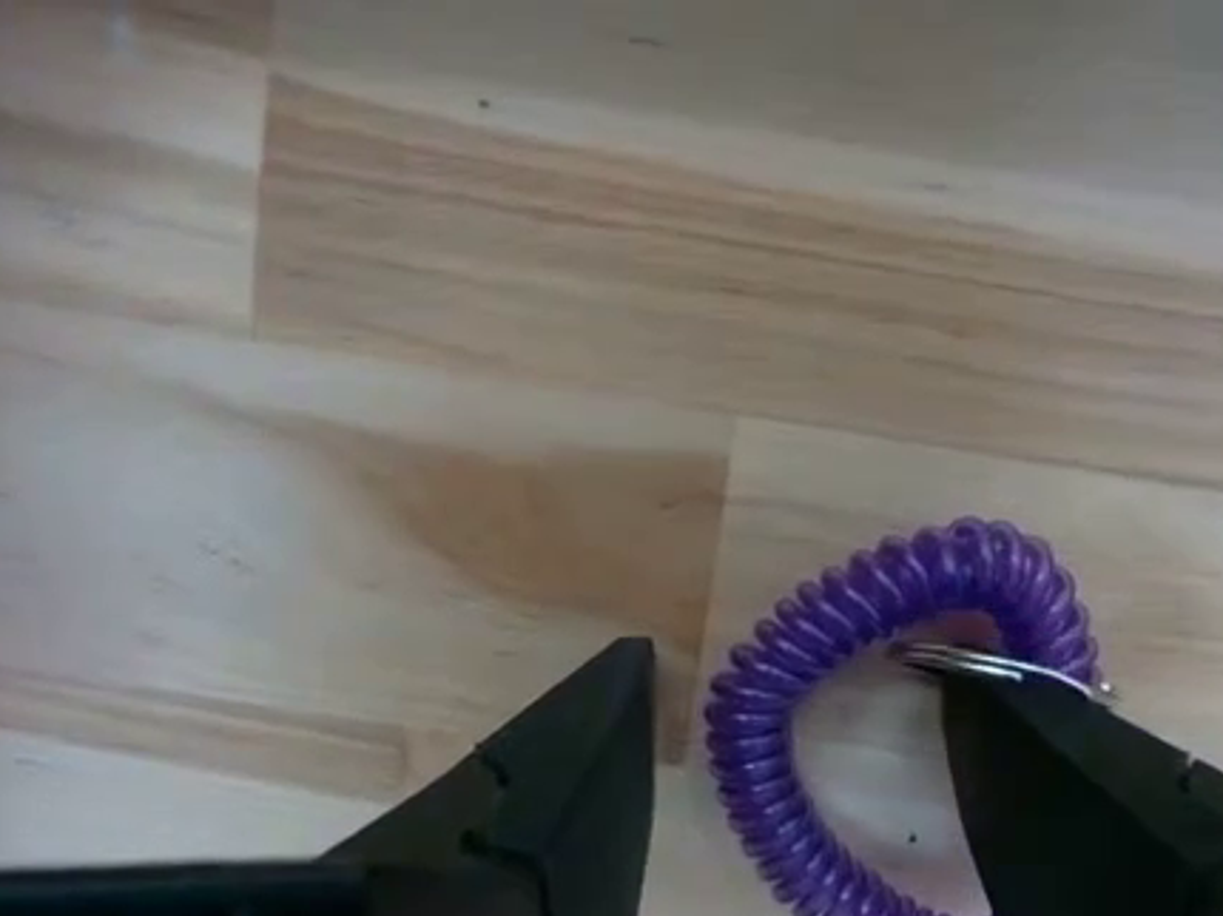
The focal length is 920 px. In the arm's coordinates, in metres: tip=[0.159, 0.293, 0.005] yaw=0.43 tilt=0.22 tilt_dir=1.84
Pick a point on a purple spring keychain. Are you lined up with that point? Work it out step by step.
Purple spring keychain: at (877, 746)
Spot straight below the gripper: (811, 678)
Gap right in the image ≈ 0.009 m
Gap up in the image ≈ -0.011 m
Image right, in the arm's axes = (cos(yaw), sin(yaw)) = (cos(0.43), sin(0.43)) = (0.909, 0.417)
Image up, in the arm's axes = (-sin(yaw), cos(yaw)) = (-0.417, 0.909)
Move = gap right × image right + gap up × image up = 0.009 × (0.909, 0.417) + (-0.011) × (-0.417, 0.909) = (0.013, -0.006) m
Target = tip + move = (0.159, 0.293) + (0.013, -0.006) = (0.172, 0.287) m
Distance to move = √(0.013² + (-0.006)²) = 0.014 m
Lined up (within 0.02 m)? 0.014 < 0.02, so yes
